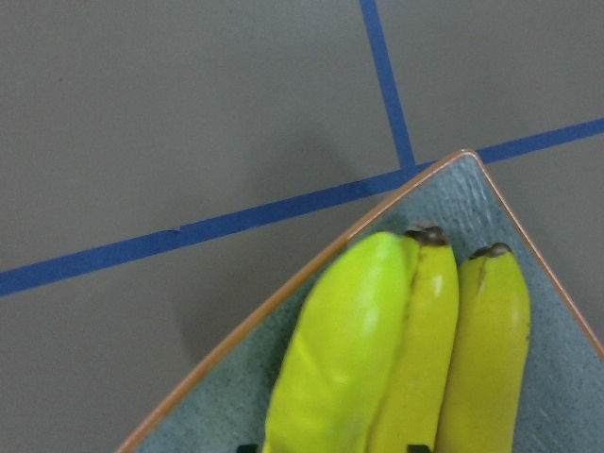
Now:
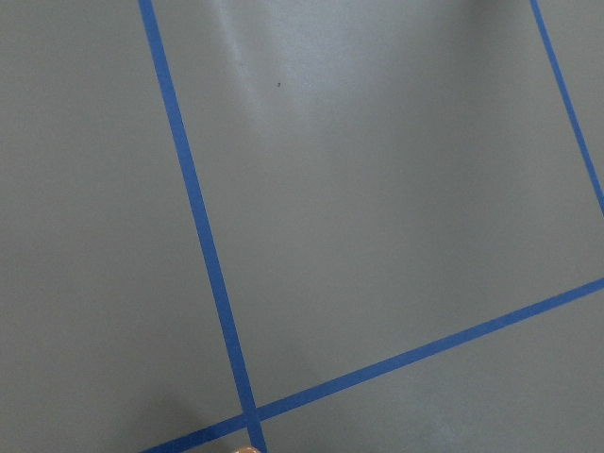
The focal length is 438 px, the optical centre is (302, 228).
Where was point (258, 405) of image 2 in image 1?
[417, 162]
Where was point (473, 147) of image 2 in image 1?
out of view
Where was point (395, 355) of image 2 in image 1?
[562, 128]
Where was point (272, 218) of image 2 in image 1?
out of view
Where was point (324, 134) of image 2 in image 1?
out of view
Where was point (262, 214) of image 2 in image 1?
out of view
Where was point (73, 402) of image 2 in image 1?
[204, 126]
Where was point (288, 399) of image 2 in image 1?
hidden
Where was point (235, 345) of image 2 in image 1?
[391, 87]
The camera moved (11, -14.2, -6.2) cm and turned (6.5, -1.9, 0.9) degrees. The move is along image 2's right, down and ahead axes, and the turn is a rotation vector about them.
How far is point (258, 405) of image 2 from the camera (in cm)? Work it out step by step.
In image 1: (417, 162)
Lens distortion: small
With the camera's turn undone = (417, 162) rotated by (-6.5, 1.9, -0.9) degrees = (431, 210)
Parallax in y = 210 - 405 = -195 px
Pixels from centre = 210 - 228 = -18 px
Depth = (focal length × move down - pixels from centre × move ahead) / parallax = (438 × (-14.2) - (-18) × (-6.2)) / (-195) = (-6219.6 - 111.6) / (-195) = -6331.2 / (-195) = 32.5 cm
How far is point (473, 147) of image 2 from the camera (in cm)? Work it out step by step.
In image 1: out of view, so can't triangulate
Depth by eye ≈ 41.5 cm
